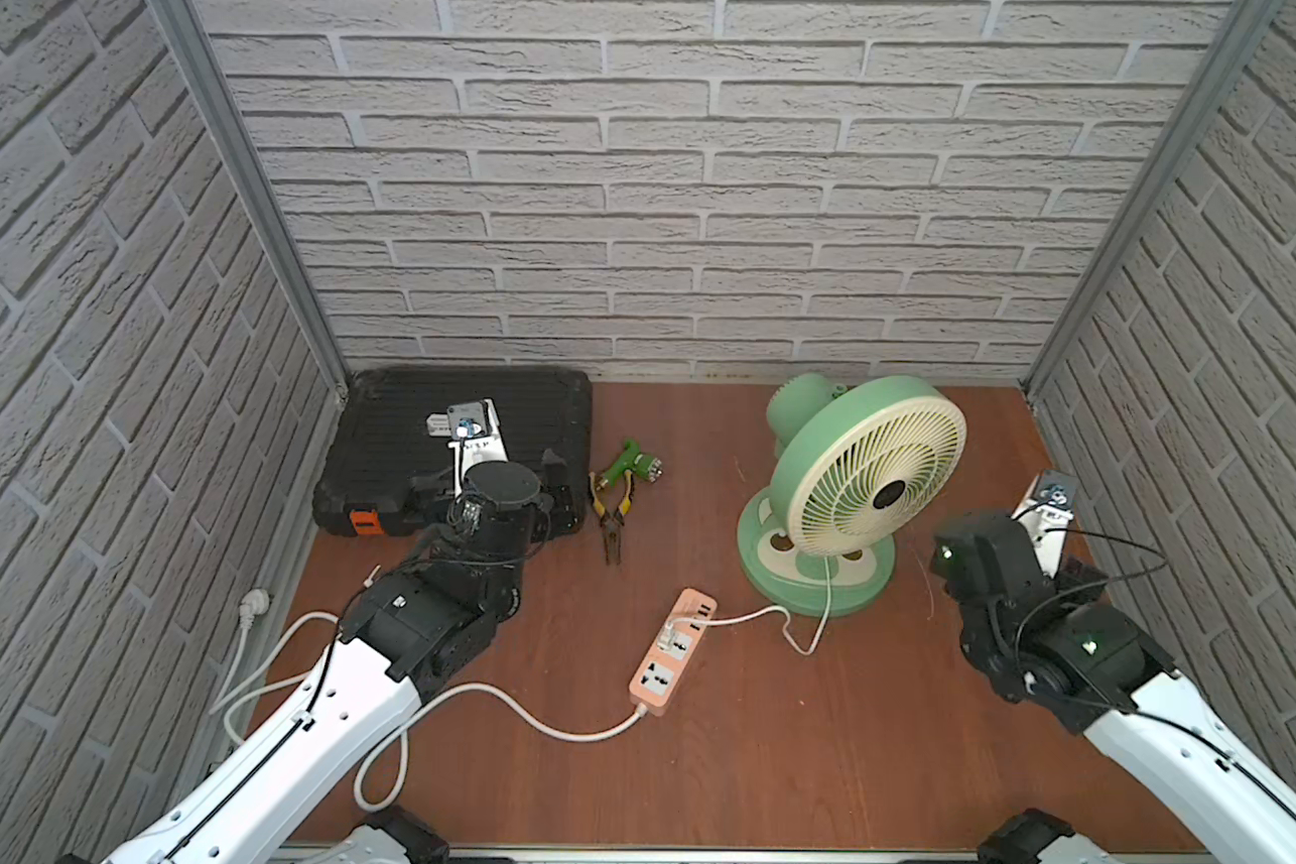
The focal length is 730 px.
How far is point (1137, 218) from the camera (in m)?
0.99
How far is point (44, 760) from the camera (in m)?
0.67
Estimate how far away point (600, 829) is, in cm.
80.6
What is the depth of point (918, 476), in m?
0.82
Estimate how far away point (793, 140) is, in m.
0.94
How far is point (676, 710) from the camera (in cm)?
87.6
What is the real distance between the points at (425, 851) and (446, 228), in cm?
78.7
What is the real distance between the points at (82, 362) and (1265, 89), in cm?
126.9
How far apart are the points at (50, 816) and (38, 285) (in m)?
0.48
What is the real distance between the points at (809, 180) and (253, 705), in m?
0.98
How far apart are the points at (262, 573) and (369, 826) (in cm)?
52.2
